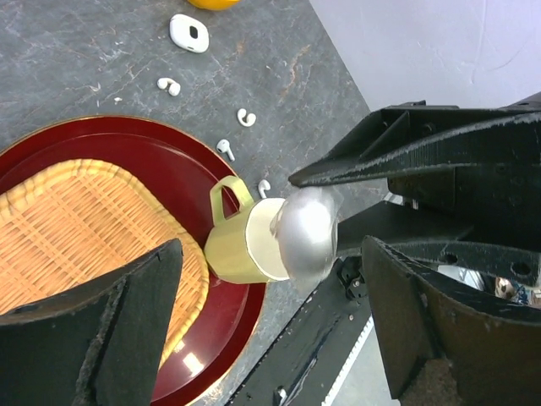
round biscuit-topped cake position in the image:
not in frame
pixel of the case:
(x=183, y=34)
